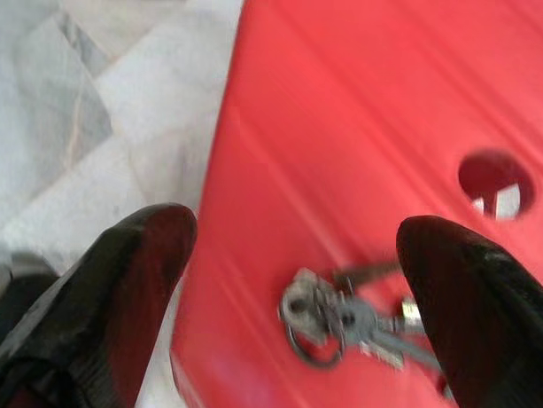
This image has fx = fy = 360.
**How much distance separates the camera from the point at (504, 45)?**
approx. 6.7in

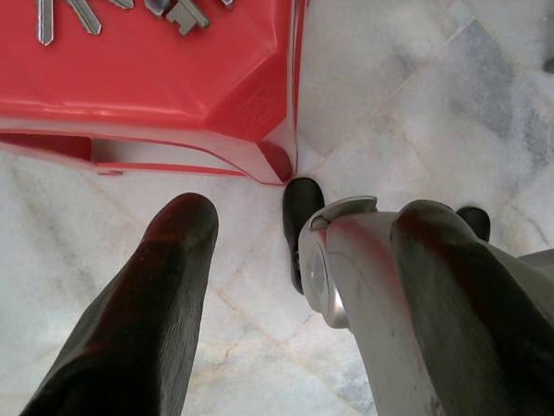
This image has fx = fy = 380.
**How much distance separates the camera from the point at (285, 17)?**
approx. 7.1in

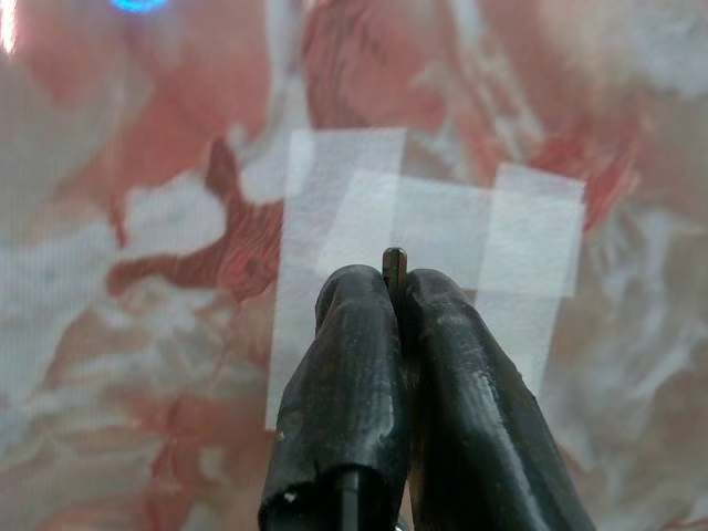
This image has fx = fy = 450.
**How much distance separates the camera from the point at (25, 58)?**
approx. 4.3in

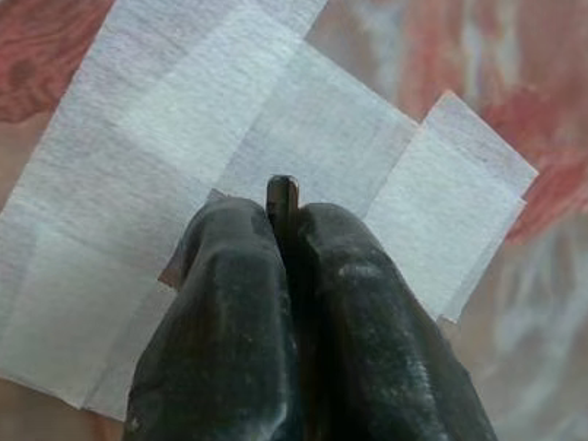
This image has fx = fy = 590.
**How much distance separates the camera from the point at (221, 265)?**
approx. 2.9in

